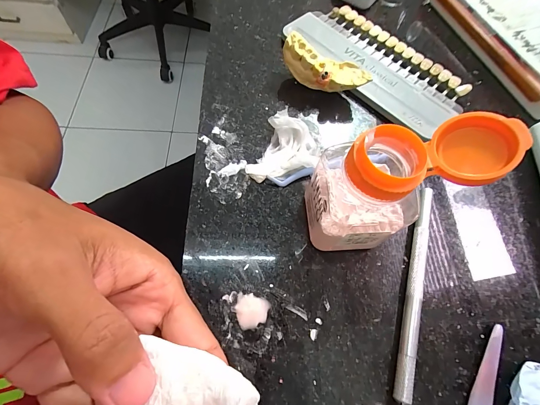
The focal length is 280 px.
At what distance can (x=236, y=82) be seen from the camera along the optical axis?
0.669 ft

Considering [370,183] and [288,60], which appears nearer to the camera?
[370,183]

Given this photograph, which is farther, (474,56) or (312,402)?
(474,56)

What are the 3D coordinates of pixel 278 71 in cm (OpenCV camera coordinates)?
(0.7, -10.1, 21.2)

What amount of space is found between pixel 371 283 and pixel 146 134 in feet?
3.852

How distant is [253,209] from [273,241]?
0.023m

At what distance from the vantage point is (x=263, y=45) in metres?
0.225

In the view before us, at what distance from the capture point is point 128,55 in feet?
4.125

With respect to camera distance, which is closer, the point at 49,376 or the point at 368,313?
the point at 49,376

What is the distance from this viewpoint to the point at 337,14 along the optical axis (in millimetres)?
236

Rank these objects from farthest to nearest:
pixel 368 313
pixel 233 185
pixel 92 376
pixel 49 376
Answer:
pixel 233 185 > pixel 368 313 > pixel 49 376 > pixel 92 376

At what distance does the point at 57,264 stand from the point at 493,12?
13.54 inches

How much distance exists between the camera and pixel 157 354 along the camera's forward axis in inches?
4.10

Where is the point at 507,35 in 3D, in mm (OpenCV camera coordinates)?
(190, -134, 220)

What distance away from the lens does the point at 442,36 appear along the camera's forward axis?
245 mm

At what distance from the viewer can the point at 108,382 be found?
0.089 metres

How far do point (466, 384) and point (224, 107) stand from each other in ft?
0.689

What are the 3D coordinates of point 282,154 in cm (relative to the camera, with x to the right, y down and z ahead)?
(0.8, -3.2, 17.9)

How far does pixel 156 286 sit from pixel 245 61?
178 millimetres

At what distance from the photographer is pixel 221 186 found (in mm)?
169

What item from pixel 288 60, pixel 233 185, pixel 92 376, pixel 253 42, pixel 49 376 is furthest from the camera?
pixel 253 42

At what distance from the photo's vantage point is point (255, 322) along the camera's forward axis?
0.454ft

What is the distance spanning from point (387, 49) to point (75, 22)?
163.1 centimetres
